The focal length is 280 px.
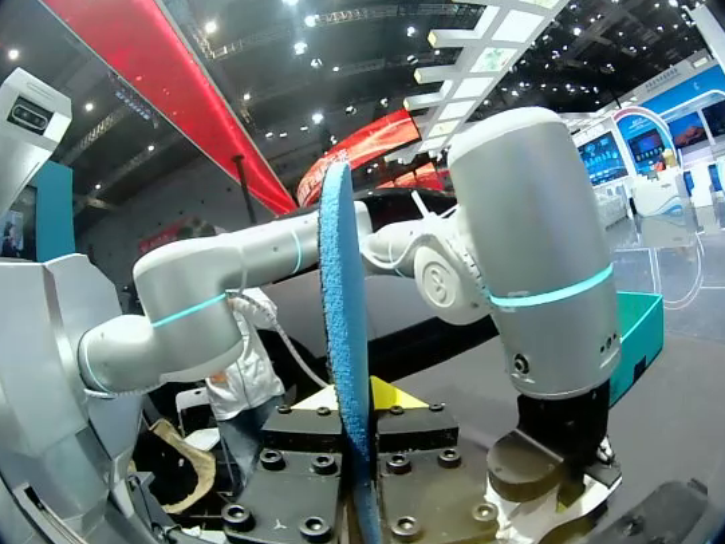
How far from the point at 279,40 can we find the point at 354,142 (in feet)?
10.563

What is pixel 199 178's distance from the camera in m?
5.733

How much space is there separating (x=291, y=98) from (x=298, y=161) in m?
1.964

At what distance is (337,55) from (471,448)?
6.524m

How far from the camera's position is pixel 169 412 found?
7.245 feet

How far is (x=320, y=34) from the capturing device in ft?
13.440

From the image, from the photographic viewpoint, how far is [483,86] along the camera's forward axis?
6.215 meters

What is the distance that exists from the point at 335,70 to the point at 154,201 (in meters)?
5.273

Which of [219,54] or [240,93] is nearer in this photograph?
[219,54]

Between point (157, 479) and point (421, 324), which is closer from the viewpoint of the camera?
point (157, 479)

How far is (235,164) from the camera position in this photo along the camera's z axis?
5.859 metres

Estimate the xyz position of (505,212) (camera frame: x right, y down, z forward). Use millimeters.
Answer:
(83, -35, 148)

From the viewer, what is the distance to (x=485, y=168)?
0.148m

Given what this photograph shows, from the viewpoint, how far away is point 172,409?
219.5cm

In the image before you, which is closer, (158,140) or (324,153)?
(158,140)

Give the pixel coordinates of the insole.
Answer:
[342,371]

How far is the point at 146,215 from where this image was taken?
5.461 meters

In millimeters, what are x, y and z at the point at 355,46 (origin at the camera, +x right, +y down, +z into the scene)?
(-112, -4741, 4585)
